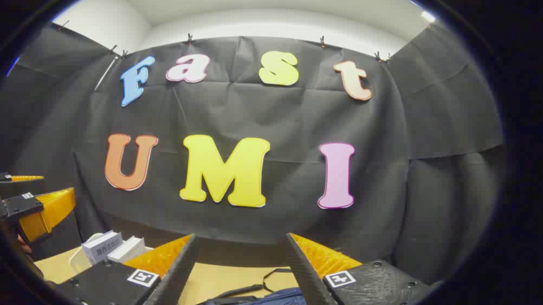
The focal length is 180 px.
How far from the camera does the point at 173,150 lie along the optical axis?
69.2cm

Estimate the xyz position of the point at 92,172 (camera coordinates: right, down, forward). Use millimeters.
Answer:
(-992, 85, 615)

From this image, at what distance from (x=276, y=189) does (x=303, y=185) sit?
110 millimetres

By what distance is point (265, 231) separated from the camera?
0.64 metres

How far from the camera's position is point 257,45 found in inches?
33.07

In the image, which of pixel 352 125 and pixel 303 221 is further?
pixel 352 125

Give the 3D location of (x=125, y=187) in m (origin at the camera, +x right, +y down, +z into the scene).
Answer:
(-0.687, 0.169, 0.624)

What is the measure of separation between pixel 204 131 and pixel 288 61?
0.59m

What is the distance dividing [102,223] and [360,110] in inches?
60.62

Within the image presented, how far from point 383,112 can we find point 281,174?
2.228 feet

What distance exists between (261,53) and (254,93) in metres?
0.32

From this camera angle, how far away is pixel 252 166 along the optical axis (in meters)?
0.70

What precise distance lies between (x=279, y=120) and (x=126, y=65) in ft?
3.63

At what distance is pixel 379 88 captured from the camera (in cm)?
82.9

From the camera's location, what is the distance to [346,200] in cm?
69.0

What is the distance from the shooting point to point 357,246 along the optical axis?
2.153 ft

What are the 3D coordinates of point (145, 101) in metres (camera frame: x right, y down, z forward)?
(-0.622, -0.324, 0.720)

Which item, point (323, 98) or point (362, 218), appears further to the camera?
point (323, 98)

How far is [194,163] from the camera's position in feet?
2.24

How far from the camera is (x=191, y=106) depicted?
2.384 ft
